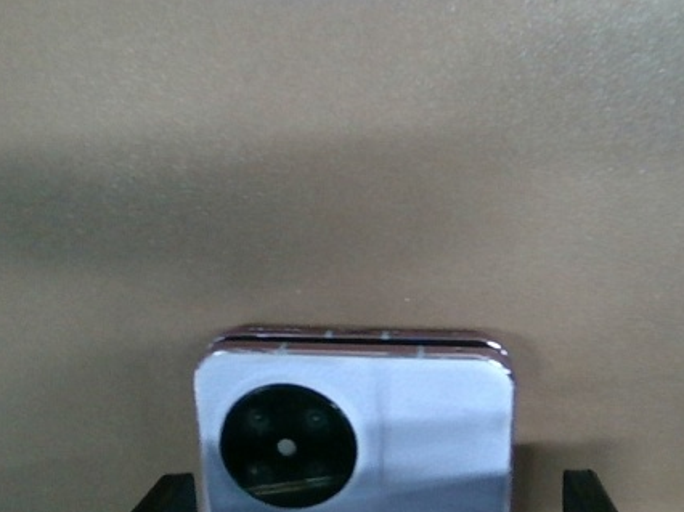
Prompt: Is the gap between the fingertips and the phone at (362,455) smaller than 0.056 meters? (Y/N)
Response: Y

